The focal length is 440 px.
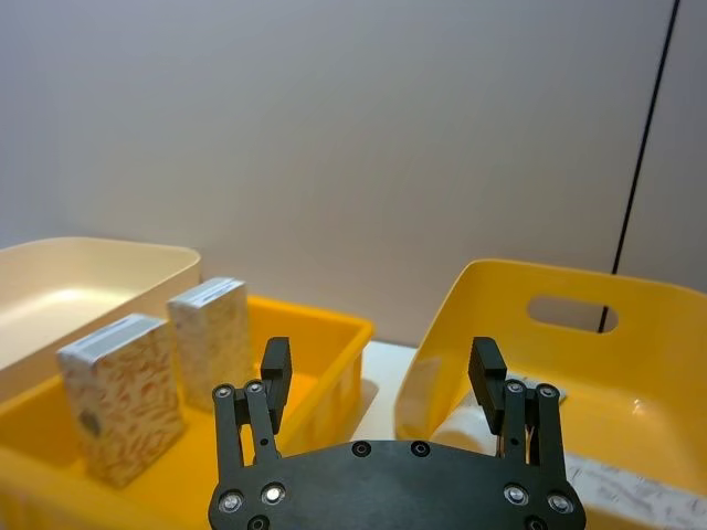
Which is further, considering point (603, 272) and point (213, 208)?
point (213, 208)

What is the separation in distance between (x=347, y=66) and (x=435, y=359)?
11.55 inches

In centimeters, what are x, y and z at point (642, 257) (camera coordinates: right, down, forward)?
(26.4, -0.6, 39.7)

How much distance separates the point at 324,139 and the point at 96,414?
0.317m

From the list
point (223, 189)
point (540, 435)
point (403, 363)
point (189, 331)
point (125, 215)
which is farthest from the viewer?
point (125, 215)

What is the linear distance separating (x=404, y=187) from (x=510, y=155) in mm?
105

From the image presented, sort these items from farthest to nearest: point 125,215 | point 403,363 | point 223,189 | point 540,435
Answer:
1. point 125,215
2. point 223,189
3. point 403,363
4. point 540,435

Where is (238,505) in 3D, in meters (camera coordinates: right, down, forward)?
(-0.029, 0.060, 0.107)

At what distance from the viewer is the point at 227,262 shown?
0.540 m

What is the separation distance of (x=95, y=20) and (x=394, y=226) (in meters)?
0.413

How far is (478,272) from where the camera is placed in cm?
42.1

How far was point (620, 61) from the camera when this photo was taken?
0.357 m

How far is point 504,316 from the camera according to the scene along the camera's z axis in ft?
1.422

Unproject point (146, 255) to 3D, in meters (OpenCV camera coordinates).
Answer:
(-0.271, -0.012, 0.560)

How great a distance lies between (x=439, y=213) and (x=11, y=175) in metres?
0.602

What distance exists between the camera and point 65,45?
1.675 feet

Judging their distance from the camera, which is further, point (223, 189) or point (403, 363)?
point (223, 189)

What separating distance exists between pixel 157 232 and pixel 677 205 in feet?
1.866

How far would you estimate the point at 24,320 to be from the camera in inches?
20.44

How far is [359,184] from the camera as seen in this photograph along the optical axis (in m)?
0.456

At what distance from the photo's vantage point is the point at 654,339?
38.7 cm

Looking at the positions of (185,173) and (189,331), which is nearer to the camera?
(189,331)

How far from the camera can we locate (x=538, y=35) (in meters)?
0.369
